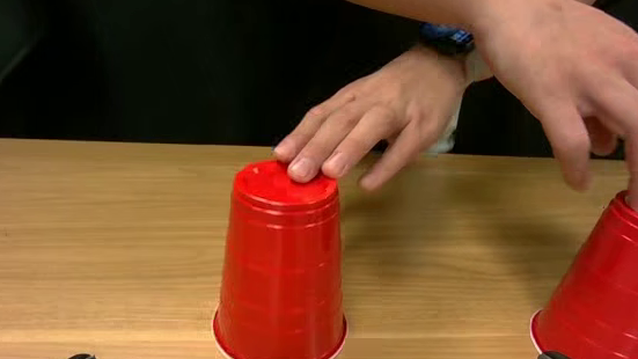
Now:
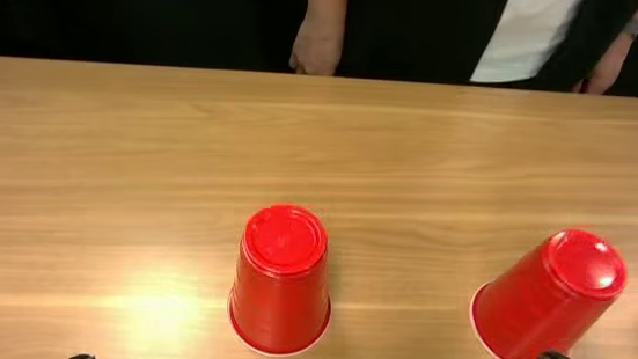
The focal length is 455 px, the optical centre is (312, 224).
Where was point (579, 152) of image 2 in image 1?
[599, 198]
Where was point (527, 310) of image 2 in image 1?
[614, 296]
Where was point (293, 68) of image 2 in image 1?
hidden
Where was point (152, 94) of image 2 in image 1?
[137, 159]
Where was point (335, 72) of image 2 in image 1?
hidden
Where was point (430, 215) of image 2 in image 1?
[453, 248]
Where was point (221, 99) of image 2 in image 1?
[210, 162]
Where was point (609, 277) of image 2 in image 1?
out of view
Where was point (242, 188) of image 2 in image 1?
hidden
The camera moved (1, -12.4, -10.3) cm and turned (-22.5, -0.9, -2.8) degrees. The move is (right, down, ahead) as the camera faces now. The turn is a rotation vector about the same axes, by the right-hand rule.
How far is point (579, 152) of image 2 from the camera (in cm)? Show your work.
Same point in image 1: (599, 198)
Lens distortion: small
Without the rotation = (599, 198) rotated by (22.5, 0.9, 2.8) degrees = (645, 20)
Shift in y = 20 - 152 = -132 px
Pixels from centre = 20 - 224 = -204 px
Depth = (focal length · move down - pixels from centre · move ahead) / shift = (455 · (-12.4) - (-204) · (-10.3)) / (-132) = (-5642 - 2101.2) / (-132) = -7743.2 / (-132) = 58.7 cm
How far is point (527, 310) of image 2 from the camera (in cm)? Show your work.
Same point in image 1: (614, 296)
Lens distortion: small
Without the rotation = (614, 296) rotated by (22.5, 0.9, 2.8) degrees = (628, 130)
Shift in y = 130 - 310 = -180 px
Pixels from centre = 130 - 224 = -94 px
Depth = (focal length · move down - pixels from centre · move ahead) / shift = (455 · (-12.4) - (-94) · (-10.3)) / (-180) = (-5642 - 968.2) / (-180) = -6610.2 / (-180) = 36.7 cm
